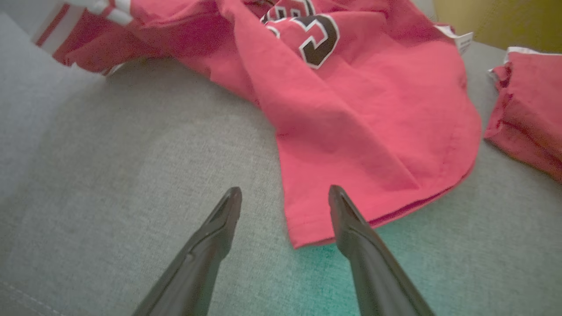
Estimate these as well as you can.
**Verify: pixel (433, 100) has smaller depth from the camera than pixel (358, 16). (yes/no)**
yes

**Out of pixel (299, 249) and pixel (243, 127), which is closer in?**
pixel (299, 249)

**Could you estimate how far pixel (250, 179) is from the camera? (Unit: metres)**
0.15 meters

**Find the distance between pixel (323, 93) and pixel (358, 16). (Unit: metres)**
0.11 meters

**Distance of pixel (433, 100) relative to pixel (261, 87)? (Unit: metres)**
0.14 meters

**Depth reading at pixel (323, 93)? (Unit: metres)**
0.15 meters

